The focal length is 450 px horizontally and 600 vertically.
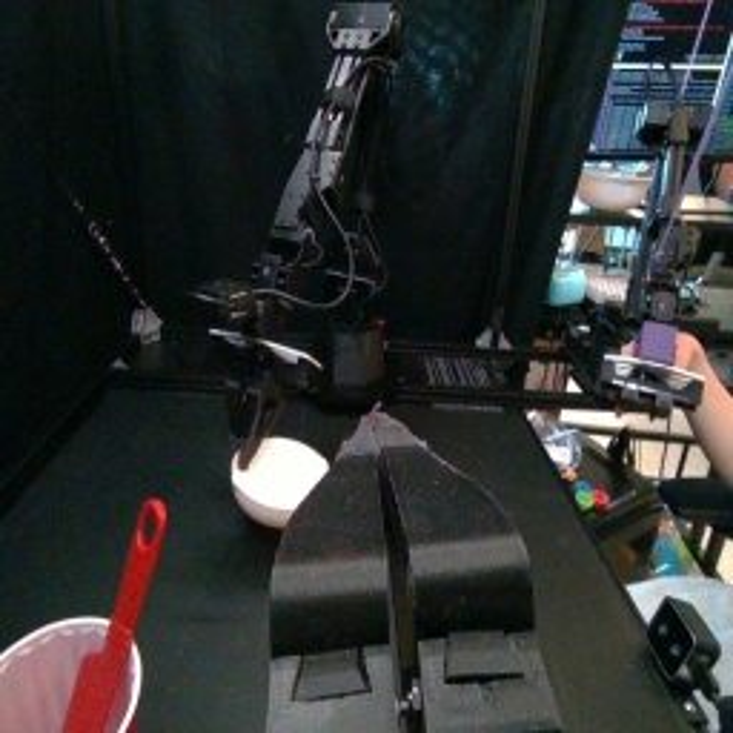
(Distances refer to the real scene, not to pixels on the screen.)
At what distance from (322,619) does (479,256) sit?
103.6 cm

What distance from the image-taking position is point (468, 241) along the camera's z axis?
1.036 meters

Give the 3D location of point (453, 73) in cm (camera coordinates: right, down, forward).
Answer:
(18.1, -47.0, 94.2)

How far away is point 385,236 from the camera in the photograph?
40.74 inches

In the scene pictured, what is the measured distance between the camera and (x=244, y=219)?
40.51 inches

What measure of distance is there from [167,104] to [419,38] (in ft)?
1.793

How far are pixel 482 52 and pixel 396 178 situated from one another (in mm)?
259

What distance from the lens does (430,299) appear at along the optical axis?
1076mm

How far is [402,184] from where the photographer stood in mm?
1005

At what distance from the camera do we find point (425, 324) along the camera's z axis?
43.06 inches

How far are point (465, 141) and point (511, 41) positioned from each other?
0.169m

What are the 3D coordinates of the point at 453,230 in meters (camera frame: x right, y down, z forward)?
(0.197, -0.240, 1.029)

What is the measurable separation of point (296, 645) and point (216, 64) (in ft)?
3.473

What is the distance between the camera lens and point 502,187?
39.38 inches

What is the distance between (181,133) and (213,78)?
0.113 m

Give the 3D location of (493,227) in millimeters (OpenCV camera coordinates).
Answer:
(288, -244, 1026)

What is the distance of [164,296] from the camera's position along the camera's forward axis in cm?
107.5

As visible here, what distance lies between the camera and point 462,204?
1014 mm
